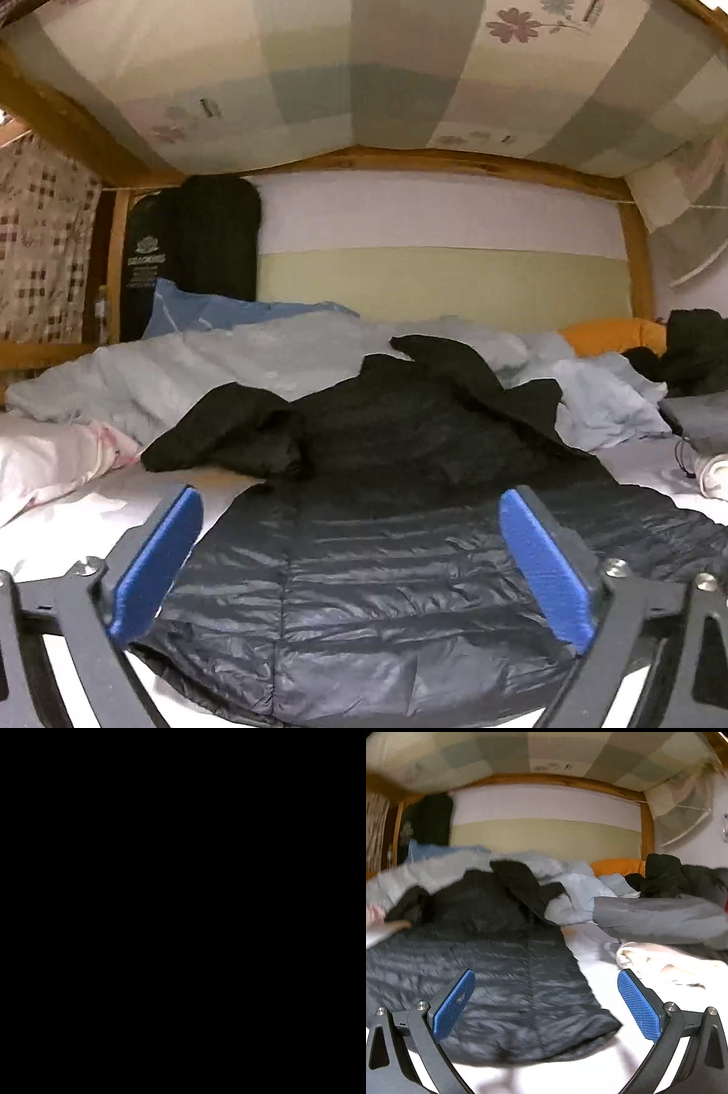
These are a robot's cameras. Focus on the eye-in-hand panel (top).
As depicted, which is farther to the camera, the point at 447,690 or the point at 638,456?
the point at 638,456

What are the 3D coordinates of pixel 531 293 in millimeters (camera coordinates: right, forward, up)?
(589, 1224, 255)

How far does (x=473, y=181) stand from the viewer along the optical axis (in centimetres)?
121.1

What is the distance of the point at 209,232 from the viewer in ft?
3.629

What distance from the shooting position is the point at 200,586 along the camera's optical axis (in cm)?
24.2

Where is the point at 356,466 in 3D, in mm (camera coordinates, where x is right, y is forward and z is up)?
(-12, 583, -162)

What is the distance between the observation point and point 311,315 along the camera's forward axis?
947 millimetres

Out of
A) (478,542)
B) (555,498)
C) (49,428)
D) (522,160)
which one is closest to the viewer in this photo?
(478,542)

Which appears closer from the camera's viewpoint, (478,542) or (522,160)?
(478,542)

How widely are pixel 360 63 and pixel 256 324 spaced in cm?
66.4

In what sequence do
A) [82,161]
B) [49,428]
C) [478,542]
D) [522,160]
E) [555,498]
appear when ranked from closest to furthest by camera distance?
[478,542]
[555,498]
[49,428]
[82,161]
[522,160]

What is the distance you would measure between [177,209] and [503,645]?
1358mm

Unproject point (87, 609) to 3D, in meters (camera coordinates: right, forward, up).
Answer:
(-0.054, 0.047, -0.048)

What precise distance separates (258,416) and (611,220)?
1.522 meters

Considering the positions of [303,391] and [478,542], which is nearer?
[478,542]

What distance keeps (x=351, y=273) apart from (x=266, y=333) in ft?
1.443

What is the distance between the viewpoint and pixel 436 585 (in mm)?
253

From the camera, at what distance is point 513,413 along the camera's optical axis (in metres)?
0.611

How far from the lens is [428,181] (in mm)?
1203

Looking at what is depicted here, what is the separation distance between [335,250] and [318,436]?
2.410ft

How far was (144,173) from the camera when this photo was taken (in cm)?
107.2

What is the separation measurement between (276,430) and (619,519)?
0.515 metres

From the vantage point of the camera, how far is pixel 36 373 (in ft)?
2.364
